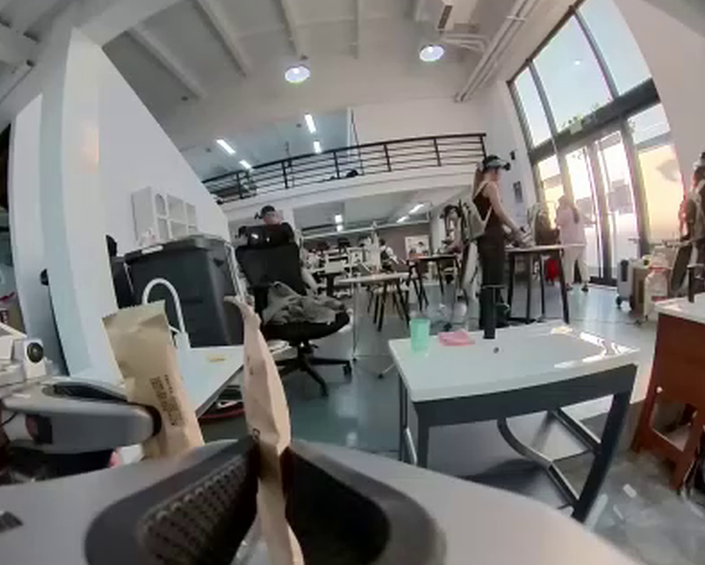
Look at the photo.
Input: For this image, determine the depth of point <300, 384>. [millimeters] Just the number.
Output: 1773
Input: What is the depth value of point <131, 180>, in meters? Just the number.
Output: 2.243
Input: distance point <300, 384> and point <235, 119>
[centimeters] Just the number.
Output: 678.7
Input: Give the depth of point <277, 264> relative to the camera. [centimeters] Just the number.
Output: 198.1
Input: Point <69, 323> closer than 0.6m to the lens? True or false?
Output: false
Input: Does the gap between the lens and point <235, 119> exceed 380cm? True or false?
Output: true
